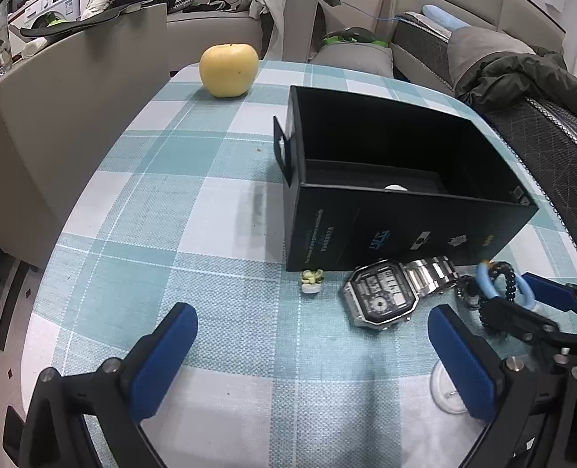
Point (128, 238) lies at roughly 6.8 inches from the camera.
Point (104, 340) appears at a camera distance of 5.0 inches.
Depth-wise, point (255, 88) exceeds point (239, 183) by 4.8 inches.
In this image, the depth of point (253, 56) is roughly 10.9 inches.
The camera depth at point (493, 175) is 6.8 inches.
Straight-line distance, point (128, 238) to point (253, 56): 9.9 inches.
